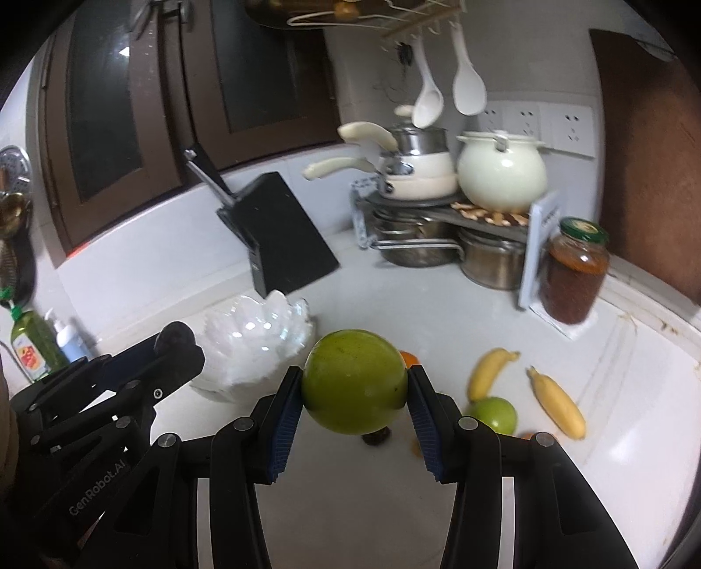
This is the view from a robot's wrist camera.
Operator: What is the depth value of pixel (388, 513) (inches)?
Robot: 7.2 in
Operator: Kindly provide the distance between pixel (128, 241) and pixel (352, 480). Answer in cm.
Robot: 57.1 cm
